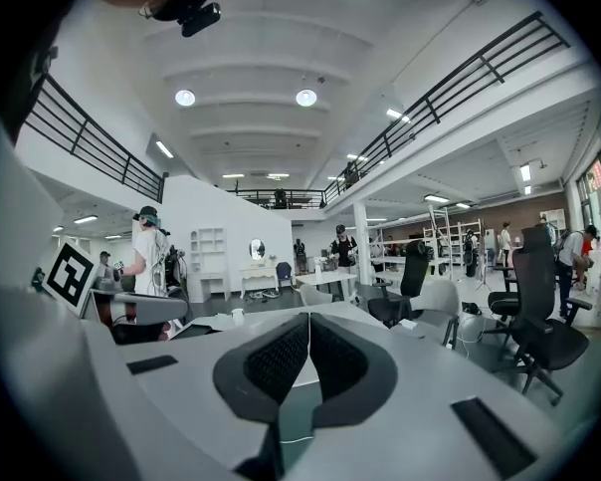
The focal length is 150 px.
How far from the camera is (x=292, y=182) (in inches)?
352.60

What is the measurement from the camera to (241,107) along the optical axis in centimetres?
414.8

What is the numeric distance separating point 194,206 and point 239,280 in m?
2.458

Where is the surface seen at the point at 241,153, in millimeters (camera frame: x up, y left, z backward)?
(4221, 2939, -6579)

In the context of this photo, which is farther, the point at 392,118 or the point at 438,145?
the point at 392,118

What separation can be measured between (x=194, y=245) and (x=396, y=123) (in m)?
5.858

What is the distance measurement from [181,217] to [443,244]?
783.9 centimetres

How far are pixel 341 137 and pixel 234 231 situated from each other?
483.2 centimetres

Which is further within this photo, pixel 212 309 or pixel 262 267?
pixel 262 267

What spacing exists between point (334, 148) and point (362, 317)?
619.2 cm

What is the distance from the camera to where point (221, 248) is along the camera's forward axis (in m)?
3.908

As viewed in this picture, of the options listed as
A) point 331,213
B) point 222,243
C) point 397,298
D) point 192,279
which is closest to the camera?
point 397,298

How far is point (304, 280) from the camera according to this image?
6.516 ft

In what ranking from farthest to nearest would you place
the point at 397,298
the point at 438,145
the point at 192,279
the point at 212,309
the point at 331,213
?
1. the point at 331,213
2. the point at 192,279
3. the point at 212,309
4. the point at 438,145
5. the point at 397,298

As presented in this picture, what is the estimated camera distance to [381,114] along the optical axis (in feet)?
13.279

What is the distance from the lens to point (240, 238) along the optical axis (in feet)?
13.404

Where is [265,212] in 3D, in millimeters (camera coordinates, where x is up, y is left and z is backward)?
(813, 1037, -4326)

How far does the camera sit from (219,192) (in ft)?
13.121

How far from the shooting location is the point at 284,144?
636.1cm

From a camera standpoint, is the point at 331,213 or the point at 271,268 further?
the point at 331,213

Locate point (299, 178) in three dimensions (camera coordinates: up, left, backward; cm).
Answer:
(387.7, 12.0, -906.4)

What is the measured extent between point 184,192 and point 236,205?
5.452ft

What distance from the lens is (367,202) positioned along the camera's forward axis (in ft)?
15.127
